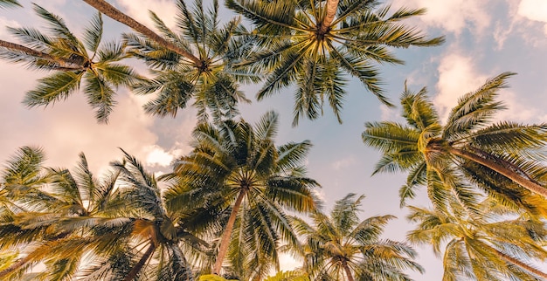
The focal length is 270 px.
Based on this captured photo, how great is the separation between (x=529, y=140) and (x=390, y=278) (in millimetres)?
8468

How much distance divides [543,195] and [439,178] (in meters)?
3.87

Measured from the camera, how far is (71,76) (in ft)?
35.4

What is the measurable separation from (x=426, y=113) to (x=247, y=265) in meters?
9.93

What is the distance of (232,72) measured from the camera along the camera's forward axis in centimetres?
1198

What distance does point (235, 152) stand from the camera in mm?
11359

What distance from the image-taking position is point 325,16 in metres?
9.08

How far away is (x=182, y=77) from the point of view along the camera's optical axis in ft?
40.8

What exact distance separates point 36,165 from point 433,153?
1886 cm

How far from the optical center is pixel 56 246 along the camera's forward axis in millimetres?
8398

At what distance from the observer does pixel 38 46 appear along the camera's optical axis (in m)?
9.61

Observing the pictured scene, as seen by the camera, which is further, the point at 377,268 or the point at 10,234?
the point at 377,268

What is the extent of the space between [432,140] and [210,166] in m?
8.76

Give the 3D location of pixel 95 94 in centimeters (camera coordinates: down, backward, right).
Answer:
(-203, -1205, -788)

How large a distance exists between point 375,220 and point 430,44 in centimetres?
935

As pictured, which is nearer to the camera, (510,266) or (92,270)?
(92,270)

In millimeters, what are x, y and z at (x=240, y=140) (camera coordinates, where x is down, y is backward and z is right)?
(19, -11711, -1412)

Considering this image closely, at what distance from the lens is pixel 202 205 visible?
10.8 m

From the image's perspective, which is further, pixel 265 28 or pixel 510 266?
pixel 510 266

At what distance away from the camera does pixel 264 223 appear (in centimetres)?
1105

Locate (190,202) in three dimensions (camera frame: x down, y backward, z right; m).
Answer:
(2.34, -10.32, -3.14)
